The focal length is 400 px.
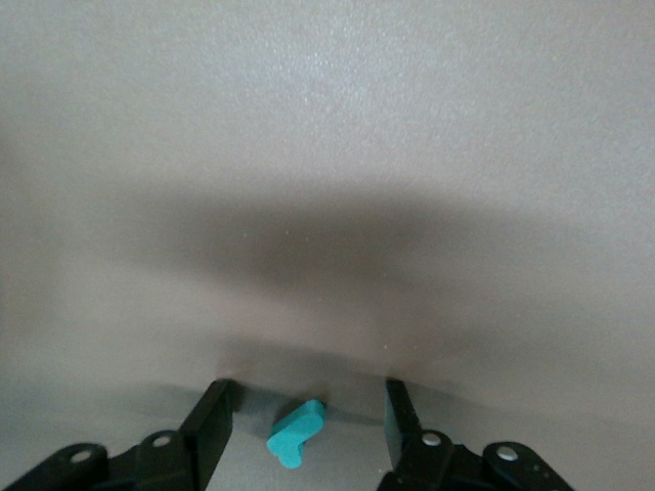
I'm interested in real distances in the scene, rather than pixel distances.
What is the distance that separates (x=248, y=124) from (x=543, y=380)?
14.0 cm

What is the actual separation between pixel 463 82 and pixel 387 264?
6.3 centimetres

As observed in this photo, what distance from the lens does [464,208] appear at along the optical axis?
5.22 inches

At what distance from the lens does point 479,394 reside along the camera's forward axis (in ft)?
0.490

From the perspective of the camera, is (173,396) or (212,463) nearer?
(212,463)

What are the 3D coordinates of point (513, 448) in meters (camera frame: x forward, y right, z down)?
(0.104, 0.048, 0.053)

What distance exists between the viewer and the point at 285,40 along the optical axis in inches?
4.81

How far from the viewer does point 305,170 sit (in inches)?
5.18

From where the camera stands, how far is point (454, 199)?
0.132m

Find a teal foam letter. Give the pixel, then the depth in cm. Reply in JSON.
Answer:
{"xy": [297, 432], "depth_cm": 14.8}

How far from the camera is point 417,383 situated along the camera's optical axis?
0.490ft

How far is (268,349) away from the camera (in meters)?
0.148

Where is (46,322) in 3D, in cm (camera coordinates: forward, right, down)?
(14.9, -10.8, 2.8)

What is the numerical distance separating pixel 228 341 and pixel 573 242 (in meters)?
0.127

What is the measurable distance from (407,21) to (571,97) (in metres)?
0.056

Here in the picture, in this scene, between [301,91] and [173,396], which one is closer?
[301,91]

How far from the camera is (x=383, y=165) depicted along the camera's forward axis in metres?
0.130

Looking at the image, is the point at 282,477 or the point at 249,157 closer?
the point at 249,157
